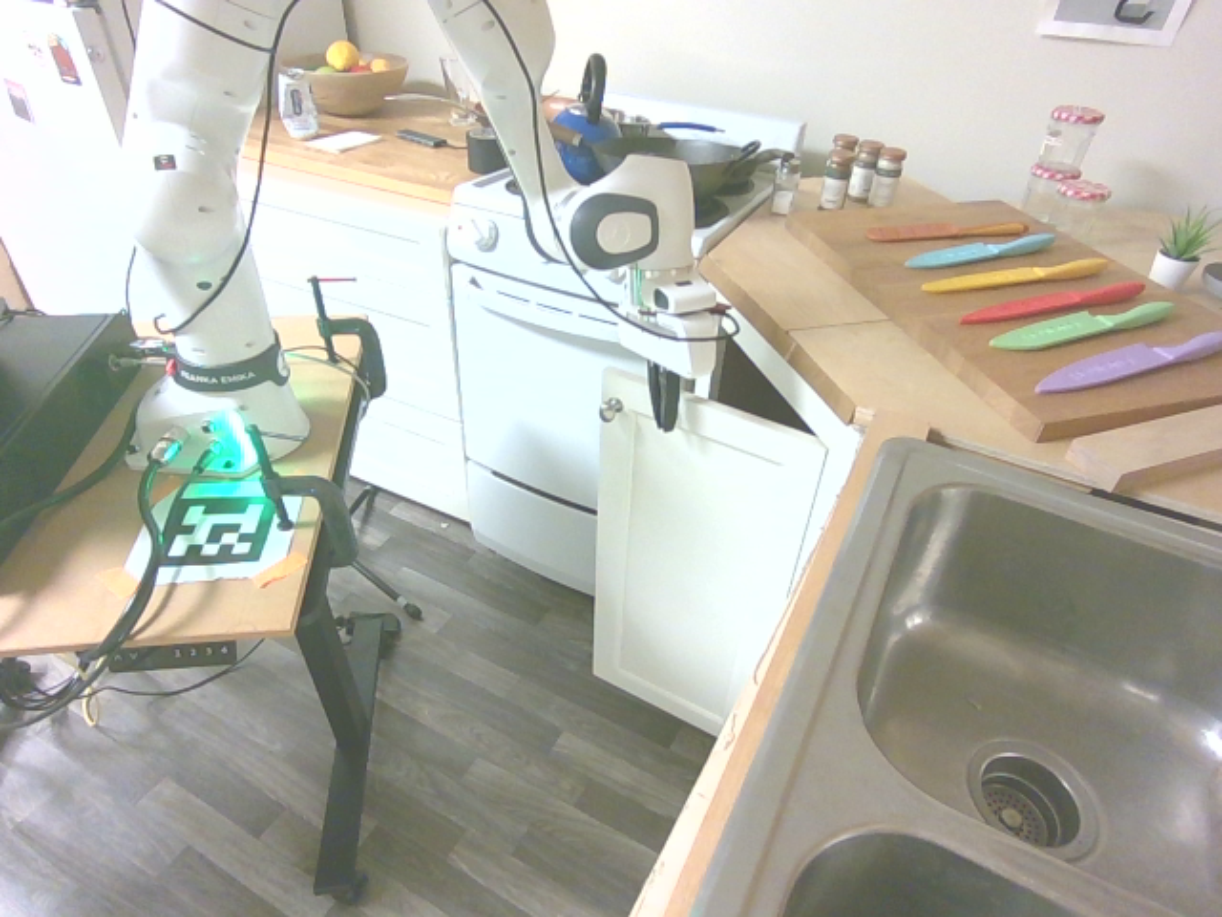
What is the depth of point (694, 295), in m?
0.89
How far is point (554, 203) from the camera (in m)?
0.89
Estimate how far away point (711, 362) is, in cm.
91.4
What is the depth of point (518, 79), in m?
0.76
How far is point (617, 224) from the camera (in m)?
0.84
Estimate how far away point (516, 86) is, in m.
0.77
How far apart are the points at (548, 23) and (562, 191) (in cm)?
19.7
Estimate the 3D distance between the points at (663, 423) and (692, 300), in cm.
19.5
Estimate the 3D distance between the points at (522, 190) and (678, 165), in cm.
19.1
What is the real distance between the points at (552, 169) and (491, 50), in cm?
19.4
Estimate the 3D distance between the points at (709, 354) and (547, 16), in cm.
39.7
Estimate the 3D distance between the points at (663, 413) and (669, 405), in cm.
1.3
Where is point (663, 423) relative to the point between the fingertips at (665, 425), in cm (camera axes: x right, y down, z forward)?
-0.4, -0.2, -1.3
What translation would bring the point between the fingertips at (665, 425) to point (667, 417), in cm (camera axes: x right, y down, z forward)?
0.1, -1.0, -1.5
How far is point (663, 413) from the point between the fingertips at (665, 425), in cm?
2.7
